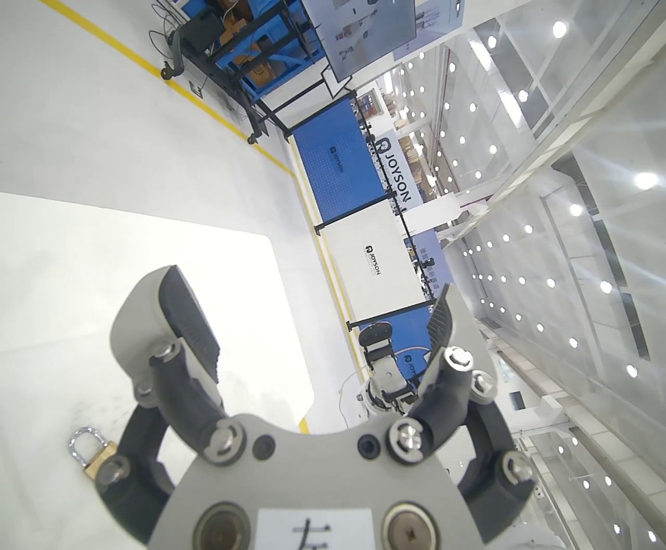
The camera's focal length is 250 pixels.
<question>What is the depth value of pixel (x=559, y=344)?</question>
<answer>Roughly 5.57m</answer>
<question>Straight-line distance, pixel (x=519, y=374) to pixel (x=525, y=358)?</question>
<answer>Roughly 0.60m</answer>
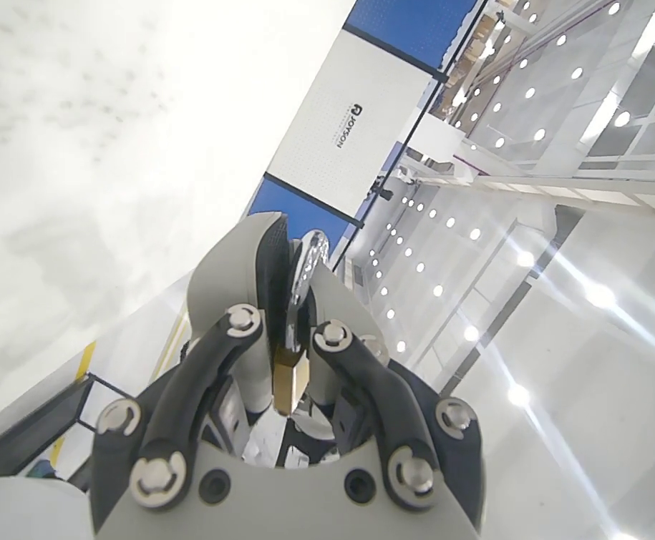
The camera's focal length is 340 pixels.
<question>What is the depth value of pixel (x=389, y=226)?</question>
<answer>Roughly 12.22m</answer>
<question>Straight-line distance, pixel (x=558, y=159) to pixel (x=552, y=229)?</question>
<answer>Roughly 1.76m</answer>
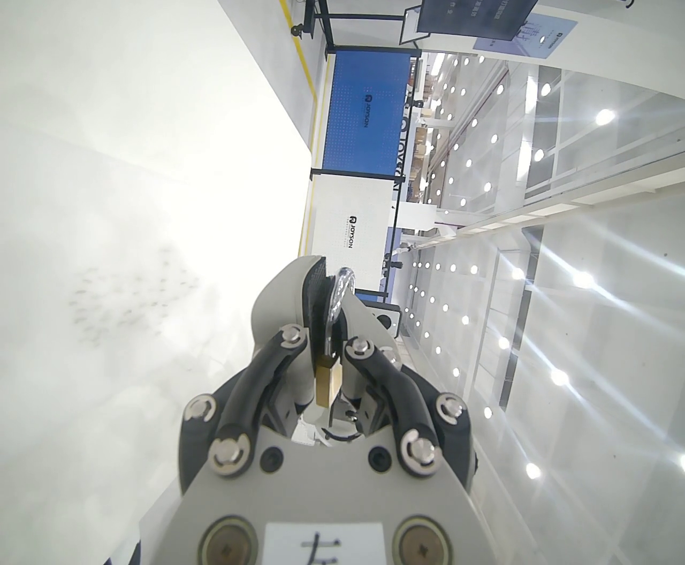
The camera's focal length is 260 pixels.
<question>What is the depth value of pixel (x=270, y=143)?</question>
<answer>Roughly 0.44m</answer>
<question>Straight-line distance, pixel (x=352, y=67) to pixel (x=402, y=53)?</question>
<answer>Roughly 0.58m</answer>
